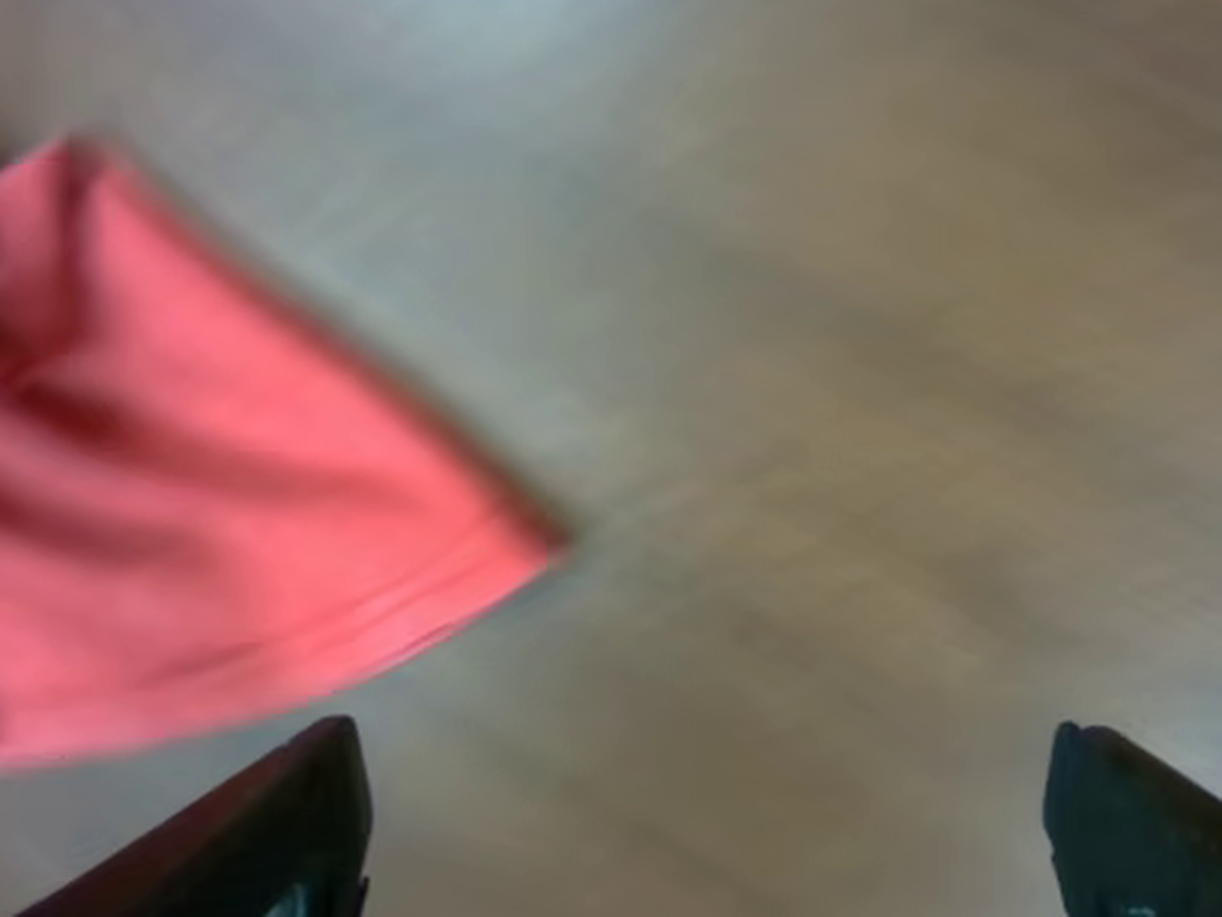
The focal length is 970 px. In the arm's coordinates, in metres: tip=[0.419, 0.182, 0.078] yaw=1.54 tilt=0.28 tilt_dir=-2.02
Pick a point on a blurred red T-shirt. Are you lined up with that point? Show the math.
Blurred red T-shirt: pixel (112, 503)
Going straight down, the gripper lands at: (853, 458)
Gap right in the picture ≈ -0.176 m
Gap up in the picture ≈ -0.030 m
Picture right, in the arm's axes = (cos(yaw), sin(yaw)) = (cos(1.54), sin(1.54)) = (0.031, 1.000)
Picture up, in the arm's axes = (-sin(yaw), cos(yaw)) = (-1.000, 0.031)
Move = gap right · picture right + gap up · picture up = -0.176 · (0.031, 1.000) + (-0.030) · (-1.000, 0.031) = (0.025, -0.177) m
New position = tip + move = (0.419, 0.182) + (0.025, -0.177) = (0.444, 0.005) m
Length of the move = √(0.025² + (-0.177)²) = 0.179 m
Lined up (within 0.02 m)? 0.179 ≥ 0.02, so no
